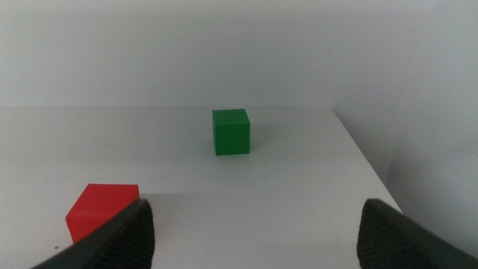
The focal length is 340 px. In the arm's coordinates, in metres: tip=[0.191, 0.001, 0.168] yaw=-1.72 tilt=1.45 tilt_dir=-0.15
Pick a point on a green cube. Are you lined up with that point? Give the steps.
Green cube: pixel (231, 123)
Spot straight below the gripper: below the image
Gap right in the image ≈ -0.013 m
Gap up in the image ≈ 0.324 m
Image right, in the arm's axes = (cos(yaw), sin(yaw)) = (cos(-1.72), sin(-1.72)) = (-0.149, -0.989)
Image up, in the arm's axes = (-sin(yaw), cos(yaw)) = (0.989, -0.149)
Move = gap right * image right + gap up * image up = -0.013 * (-0.149, -0.989) + 0.324 * (0.989, -0.149) = (0.322, -0.035) m
Target = tip + move = (0.191, 0.001) + (0.322, -0.035) = (0.513, -0.034) m
Length of the move = sqrt(0.322^2 + (-0.035)^2) = 0.324 m
Lined up (within 0.02 m)? 0.324 >= 0.02, so no
